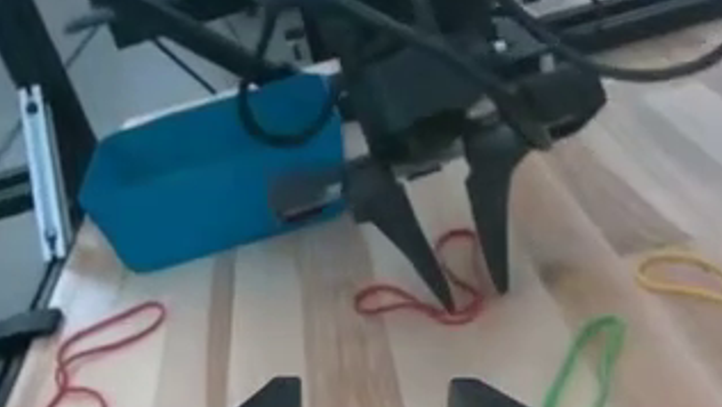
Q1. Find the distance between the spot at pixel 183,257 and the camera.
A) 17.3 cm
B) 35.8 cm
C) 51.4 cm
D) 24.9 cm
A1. C)

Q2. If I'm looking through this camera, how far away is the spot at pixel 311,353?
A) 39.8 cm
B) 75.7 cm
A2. A)

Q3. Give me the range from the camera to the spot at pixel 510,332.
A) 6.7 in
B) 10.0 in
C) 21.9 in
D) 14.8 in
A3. D)

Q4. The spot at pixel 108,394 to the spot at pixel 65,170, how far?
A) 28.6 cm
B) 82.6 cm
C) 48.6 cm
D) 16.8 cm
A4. A)

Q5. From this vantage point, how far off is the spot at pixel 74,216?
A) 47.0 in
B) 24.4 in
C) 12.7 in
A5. B)

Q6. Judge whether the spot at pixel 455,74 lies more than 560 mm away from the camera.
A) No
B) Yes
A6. A)

